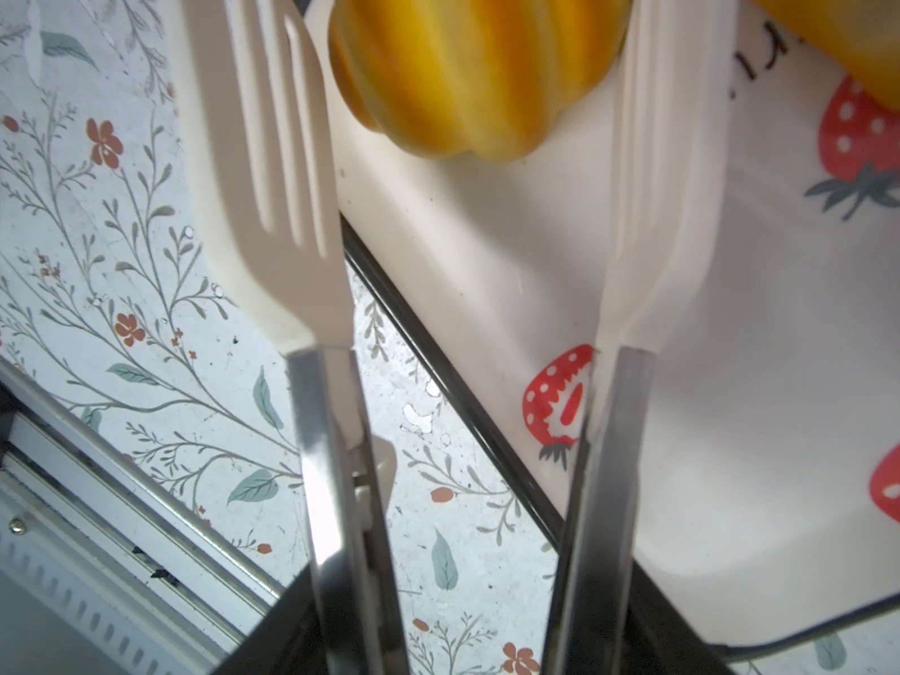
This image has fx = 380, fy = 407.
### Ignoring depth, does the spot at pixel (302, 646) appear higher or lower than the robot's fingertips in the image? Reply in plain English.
In the image, the spot at pixel (302, 646) appears lower than the robot's fingertips.

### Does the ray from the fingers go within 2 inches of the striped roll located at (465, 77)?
no

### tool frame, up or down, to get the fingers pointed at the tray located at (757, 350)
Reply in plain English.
In the end effector's frame, pointing straight at the tray located at (757, 350) requires the gripper to move up.

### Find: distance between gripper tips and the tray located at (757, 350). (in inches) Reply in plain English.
The straight-line distance between the gripper tips and the tray located at (757, 350) is 4.4 inches.

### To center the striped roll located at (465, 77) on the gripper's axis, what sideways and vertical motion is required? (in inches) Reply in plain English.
Aligning the claw with the striped roll located at (465, 77) in the gripper's own frame takes 0.1 inches left and 3.9 inches up.

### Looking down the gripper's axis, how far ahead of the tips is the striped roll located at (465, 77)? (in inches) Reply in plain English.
Along the gripper's pointing direction, the striped roll located at (465, 77) lies ahead of the fingertips by 1.7 inches.

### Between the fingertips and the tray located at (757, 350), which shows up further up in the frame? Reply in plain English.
In the frame, the tray located at (757, 350) appears further up.

